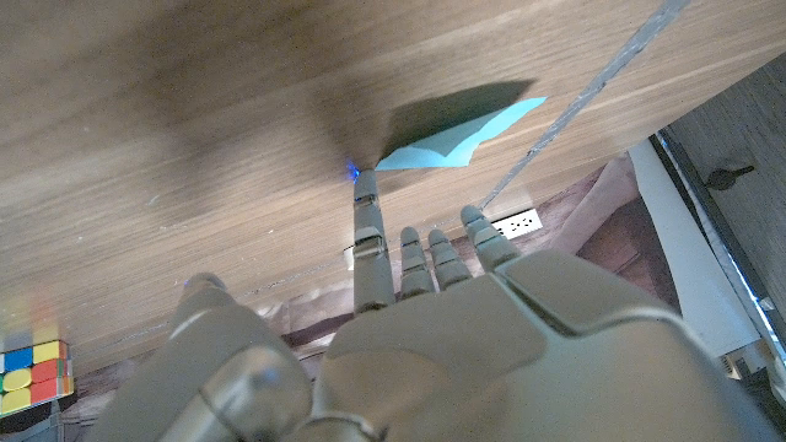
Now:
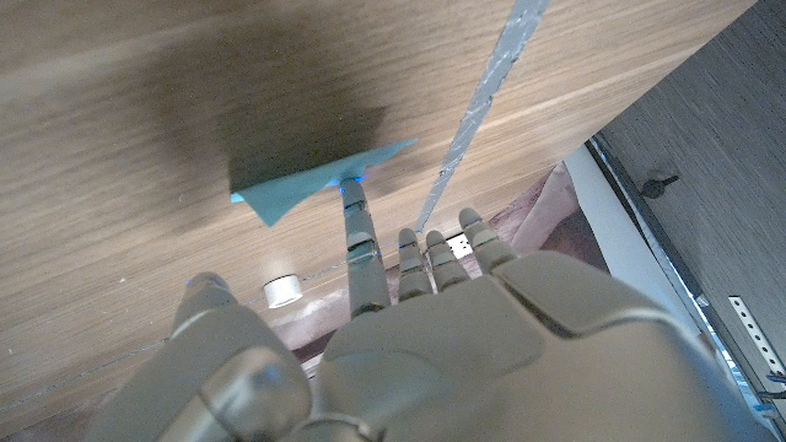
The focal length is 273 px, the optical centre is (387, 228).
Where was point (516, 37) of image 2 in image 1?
[650, 31]
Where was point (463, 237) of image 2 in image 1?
[513, 219]
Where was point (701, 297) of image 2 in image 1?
[766, 300]
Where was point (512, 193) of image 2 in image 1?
[575, 176]
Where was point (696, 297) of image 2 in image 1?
[760, 300]
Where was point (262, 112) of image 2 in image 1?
[438, 97]
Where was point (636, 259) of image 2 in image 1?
[692, 255]
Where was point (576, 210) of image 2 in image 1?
[636, 197]
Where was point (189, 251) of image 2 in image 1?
[322, 211]
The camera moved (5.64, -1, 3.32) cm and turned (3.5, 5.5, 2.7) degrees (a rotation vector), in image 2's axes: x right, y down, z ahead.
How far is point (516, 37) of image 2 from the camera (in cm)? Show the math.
Match in image 1: (650, 31)
Lens distortion: small, but non-square pixels can throw off triangulation
Depth by eye ≈ 12.1 cm
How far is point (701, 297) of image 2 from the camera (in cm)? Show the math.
Match in image 1: (766, 300)
Lens distortion: small
With the camera's turn undone = (766, 300) rotated by (-3.5, -5.5, -2.7) degrees = (706, 293)
Parallax in x = 706 - 701 = 5 px, too small to triangulate
Depth by eye ≈ 125.8 cm
